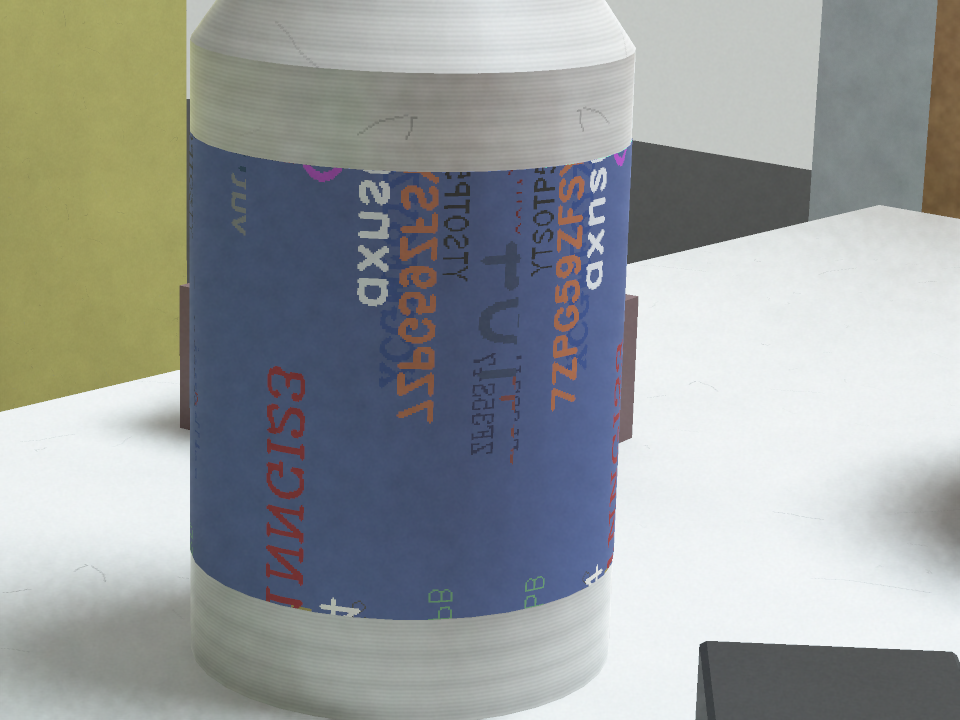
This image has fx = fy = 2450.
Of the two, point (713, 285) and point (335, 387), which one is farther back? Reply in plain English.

Point (713, 285) is further.

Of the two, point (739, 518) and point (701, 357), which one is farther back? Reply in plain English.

Point (701, 357) is further.

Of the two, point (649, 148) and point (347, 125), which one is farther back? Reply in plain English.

Point (649, 148) is further.

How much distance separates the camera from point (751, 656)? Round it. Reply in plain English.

30 cm, roughly.

